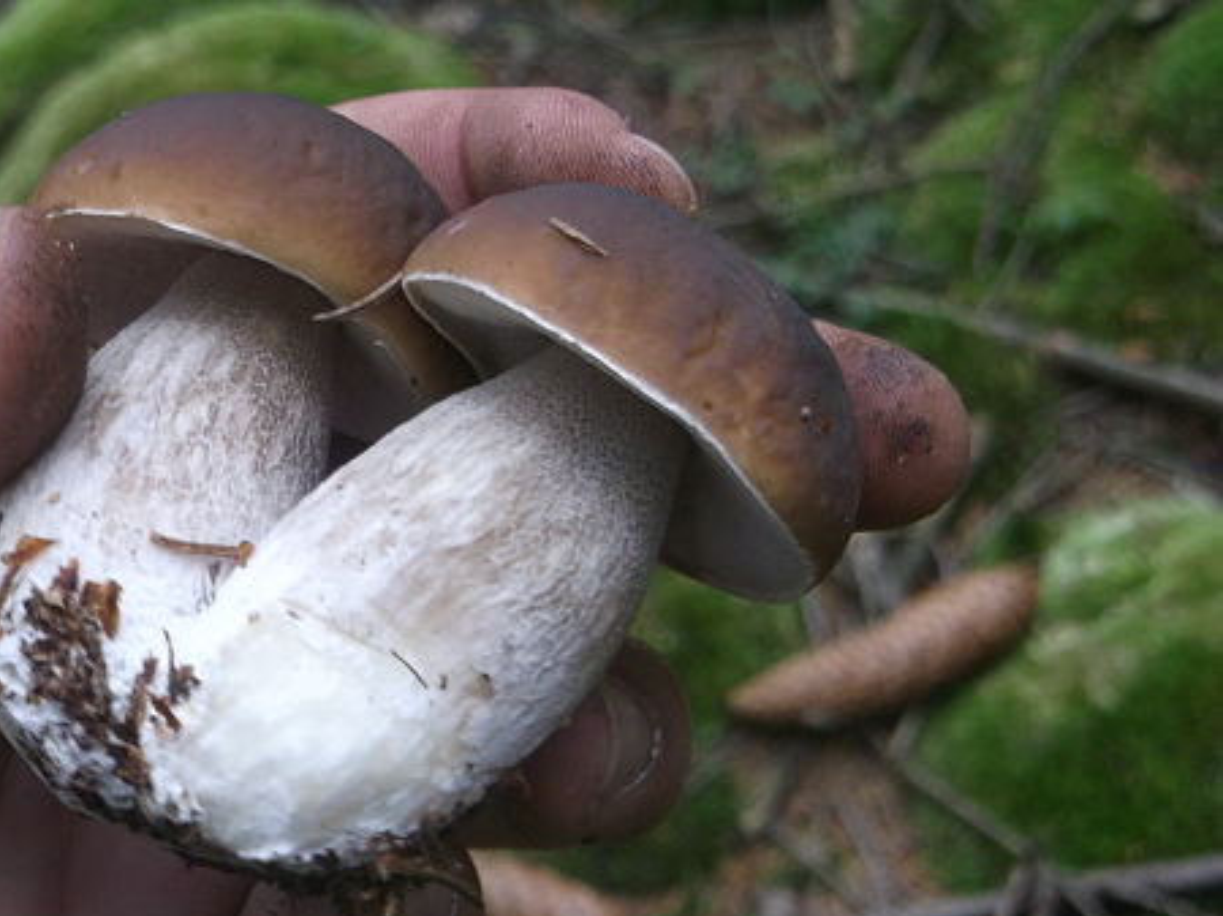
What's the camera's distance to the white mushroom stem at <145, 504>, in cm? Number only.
22.0
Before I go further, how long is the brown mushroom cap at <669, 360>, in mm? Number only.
49
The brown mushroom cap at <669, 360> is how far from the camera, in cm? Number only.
20.6
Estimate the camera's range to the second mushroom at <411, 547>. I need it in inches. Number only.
8.5
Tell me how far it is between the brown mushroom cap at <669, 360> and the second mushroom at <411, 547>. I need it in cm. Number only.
3.3
